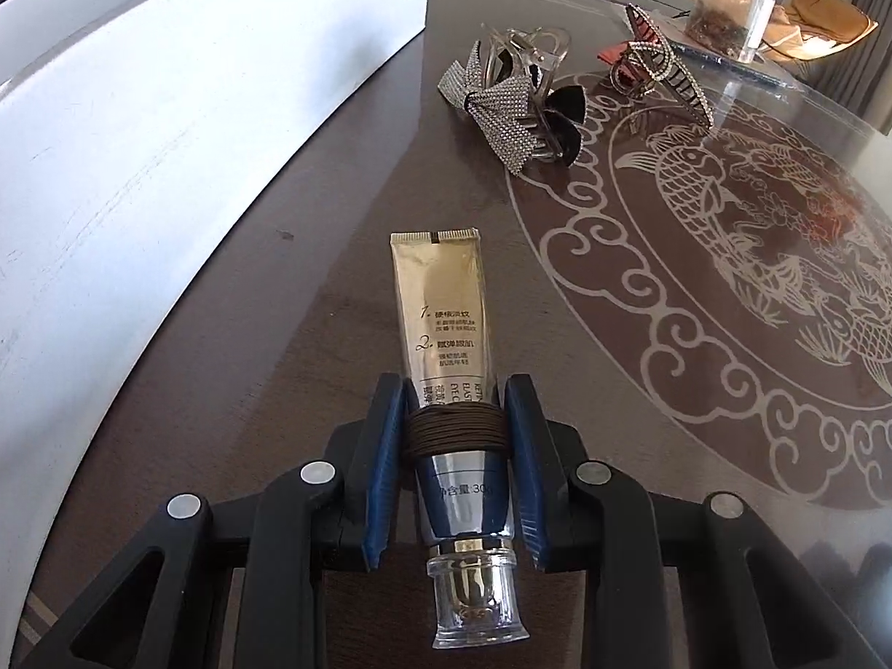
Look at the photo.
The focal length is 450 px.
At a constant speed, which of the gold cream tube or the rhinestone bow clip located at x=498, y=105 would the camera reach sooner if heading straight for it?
the gold cream tube
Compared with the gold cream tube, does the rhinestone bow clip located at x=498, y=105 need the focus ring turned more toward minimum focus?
no
